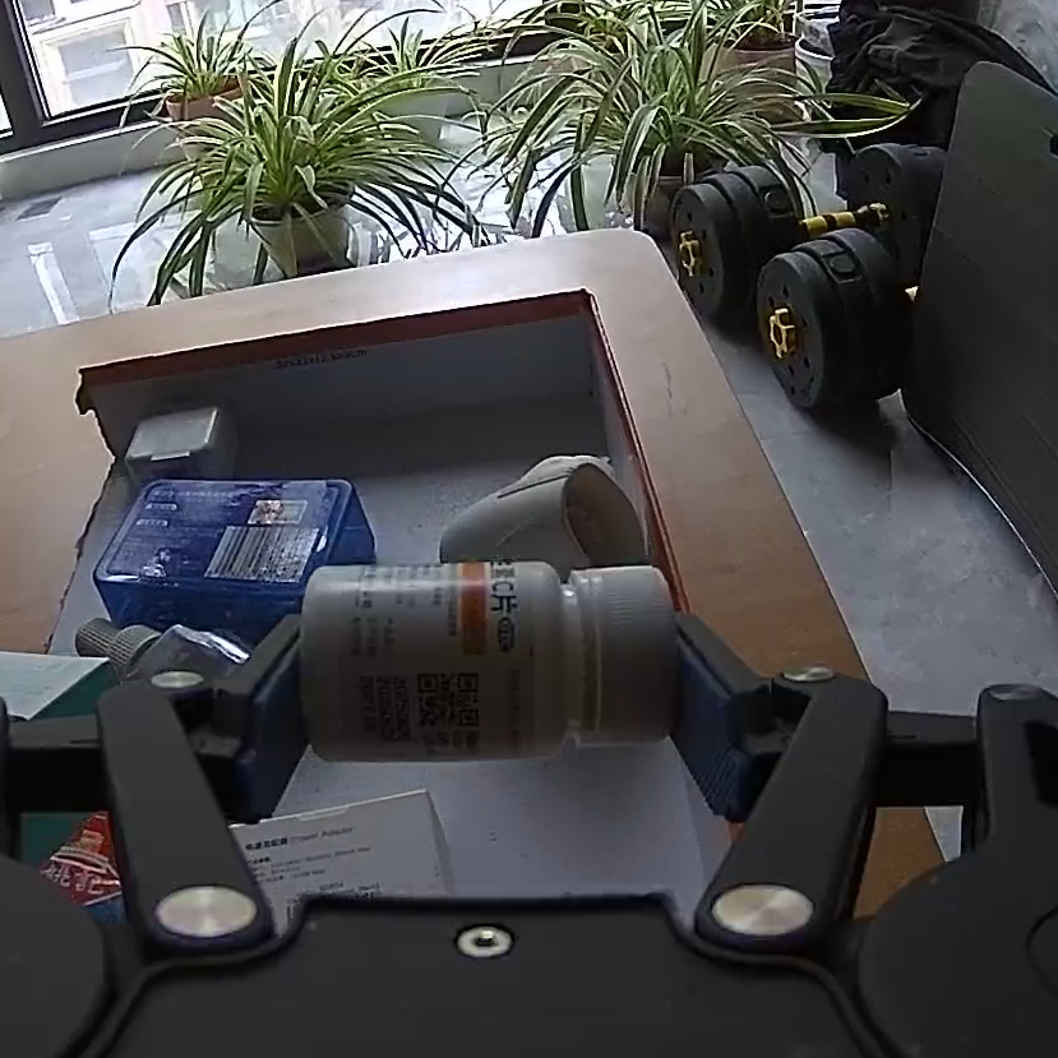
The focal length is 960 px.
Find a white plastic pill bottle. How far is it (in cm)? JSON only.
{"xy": [486, 660], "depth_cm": 11.4}
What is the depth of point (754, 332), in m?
1.050
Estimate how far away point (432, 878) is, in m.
0.206
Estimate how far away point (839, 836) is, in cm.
6.4
